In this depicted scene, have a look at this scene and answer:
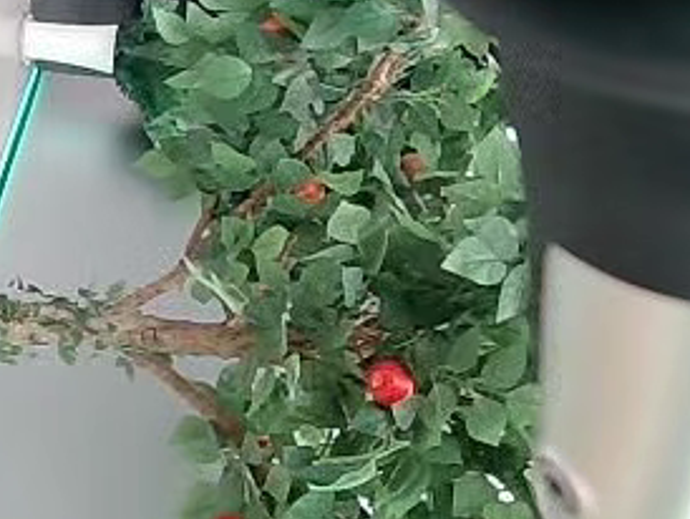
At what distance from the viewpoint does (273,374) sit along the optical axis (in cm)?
57.2

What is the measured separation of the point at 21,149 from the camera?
4.336ft

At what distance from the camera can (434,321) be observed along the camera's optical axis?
0.58 m

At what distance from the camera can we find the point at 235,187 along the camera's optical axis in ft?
2.20

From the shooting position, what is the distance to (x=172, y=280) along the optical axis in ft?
2.10

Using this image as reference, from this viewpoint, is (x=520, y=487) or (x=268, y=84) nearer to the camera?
(x=520, y=487)

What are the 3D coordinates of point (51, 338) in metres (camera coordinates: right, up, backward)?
(-0.229, -0.062, -0.598)

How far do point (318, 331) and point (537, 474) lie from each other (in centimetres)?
48.4

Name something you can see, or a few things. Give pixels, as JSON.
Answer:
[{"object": "small tree", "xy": [316, 318]}]

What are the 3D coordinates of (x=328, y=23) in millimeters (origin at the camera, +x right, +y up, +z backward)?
(-14, 200, -657)

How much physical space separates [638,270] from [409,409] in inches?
18.22

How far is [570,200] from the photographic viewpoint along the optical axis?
0.08 meters

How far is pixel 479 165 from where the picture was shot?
2.286 feet

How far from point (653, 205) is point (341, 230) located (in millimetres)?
522

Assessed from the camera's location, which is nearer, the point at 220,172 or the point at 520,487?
the point at 520,487

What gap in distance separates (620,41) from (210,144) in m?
0.63

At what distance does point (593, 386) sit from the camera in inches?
3.34
